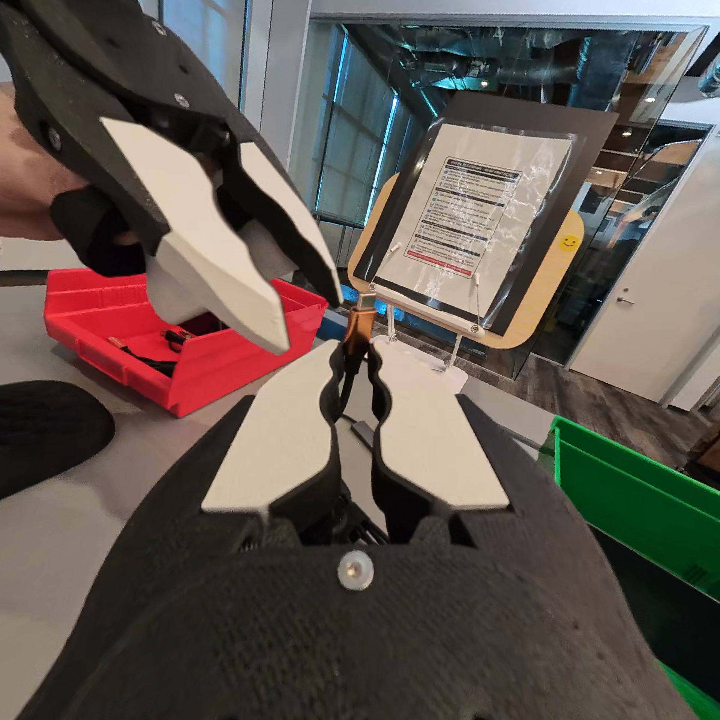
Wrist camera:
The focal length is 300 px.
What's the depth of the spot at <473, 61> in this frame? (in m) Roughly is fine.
3.37 m or so.
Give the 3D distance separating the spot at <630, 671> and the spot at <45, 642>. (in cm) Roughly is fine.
I'd say 27 cm.
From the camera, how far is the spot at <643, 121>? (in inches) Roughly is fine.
108 in, roughly.
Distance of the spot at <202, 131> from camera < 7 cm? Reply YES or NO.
NO
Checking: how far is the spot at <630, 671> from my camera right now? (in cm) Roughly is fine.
About 4 cm from the camera.
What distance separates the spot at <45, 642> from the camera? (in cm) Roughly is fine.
The depth is 17 cm.
